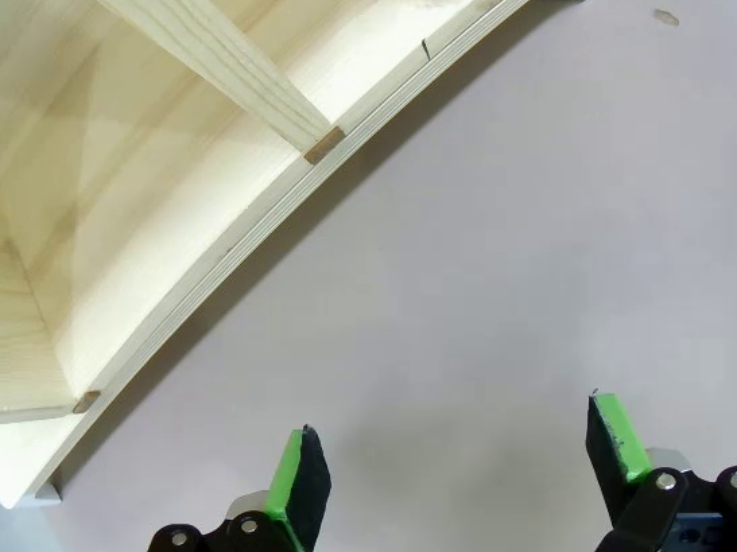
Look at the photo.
**Question:** distance from the surface at (247, 238) to the table at pixel (526, 260)? Roughly is fine.
**Answer:** 0.14 m

**Question:** Compare the depth of the surface at (484, 100) and the surface at (668, 248); which is closer to the camera?
**Answer:** the surface at (668, 248)

**Question:** Quick one: depth of the table at pixel (526, 260)? Roughly is fine.
**Answer:** 0.23 m

**Question:** Find the depth of the surface at (408, 182). Roughly is fine.
**Answer:** 0.26 m

**Question:** What's the camera depth reading for the surface at (480, 327)? Roughly is fine.
**Answer:** 0.24 m

**Question:** For this image, determine the depth of the surface at (477, 173). Roughly is fine.
**Answer:** 0.24 m

